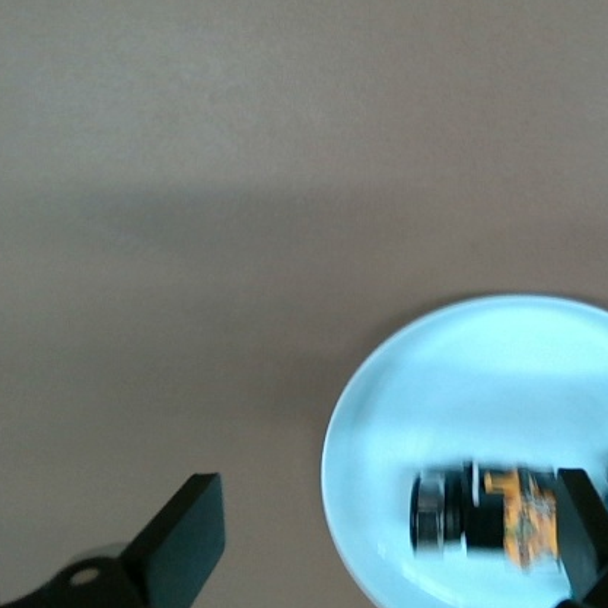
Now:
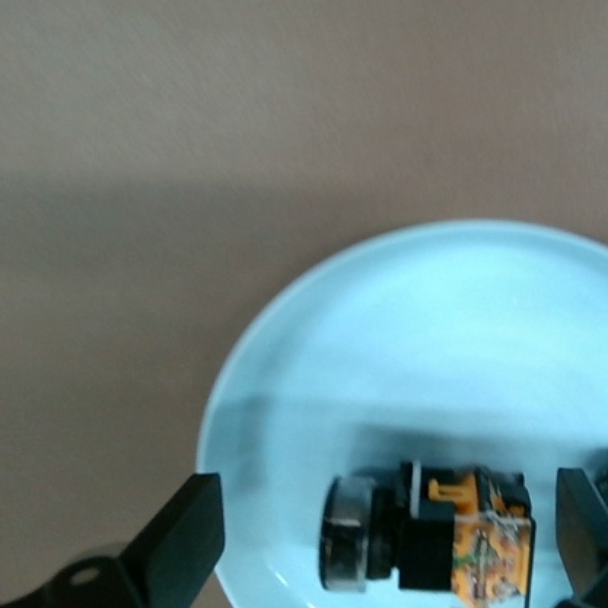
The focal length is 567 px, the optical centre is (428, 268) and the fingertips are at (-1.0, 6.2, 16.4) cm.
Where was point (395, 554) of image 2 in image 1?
[463, 525]
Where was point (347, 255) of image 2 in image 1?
[421, 322]
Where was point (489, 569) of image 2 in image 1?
[530, 535]
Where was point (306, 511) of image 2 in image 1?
[399, 496]
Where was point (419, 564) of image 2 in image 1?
[480, 534]
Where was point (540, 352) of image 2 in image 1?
[562, 380]
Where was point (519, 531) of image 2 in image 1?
[549, 509]
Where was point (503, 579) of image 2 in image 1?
[540, 542]
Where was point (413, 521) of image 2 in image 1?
[475, 507]
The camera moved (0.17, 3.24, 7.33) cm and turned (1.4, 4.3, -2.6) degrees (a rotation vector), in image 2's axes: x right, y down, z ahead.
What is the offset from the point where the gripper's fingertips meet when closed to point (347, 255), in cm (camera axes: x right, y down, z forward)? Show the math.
Match in image 1: (421, 322)
Lens distortion: small
Without the rotation = (421, 322) rotated by (-1.4, -4.3, 2.6) degrees = (375, 335)
Parallax in y = 335 - 255 = 80 px
Pixels from centre = 335 - 268 = 67 px
Depth = (focal length · move down - pixels from centre · move ahead) / parallax = (567 · 3.24 - 67 · 7.33) / 80 = (1837.08 - 491.11) / 80 = 1345.97 / 80 = 16.8 cm
Right of the camera = (x - centre x) · depth / focal length = (347 - 428) · 16.8 / 567 = -2.4 cm
Down from the camera = (y - centre y) · depth / focal length = (255 - 268) · 16.8 / 567 = -0.4 cm
Offset = (right, down, depth) - fingertips = (-2.4, -0.4, 16.8) - (-1.0, 6.2, 16.4) = (-1.4, -6.6, 0.4) cm
Between the fingers? no
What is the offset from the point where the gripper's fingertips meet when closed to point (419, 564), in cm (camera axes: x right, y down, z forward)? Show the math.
Match in image 1: (480, 534)
Lens distortion: small
Without the rotation = (480, 534) rotated by (-1.4, -4.3, 2.6) degrees = (425, 551)
Parallax in y = 551 - 564 = -13 px
Pixels from centre = 551 - 268 = 283 px
Depth = (focal length · move down - pixels from centre · move ahead) / parallax = (567 · 3.24 - 283 · 7.33) / (-13) = (1837.08 - 2074.39) / (-13) = -237.31 / (-13) = 18.3 cm
Right of the camera = (x - centre x) · depth / focal length = (419 - 428) · 18.3 / 567 = -0.3 cm
Down from the camera = (y - centre y) · depth / focal length = (564 - 268) · 18.3 / 567 = 9.6 cm
Offset = (right, down, depth) - fingertips = (-0.3, 9.6, 18.3) - (-1.0, 6.2, 16.4) = (0.7, 3.4, 1.9) cm
Between the fingers? no
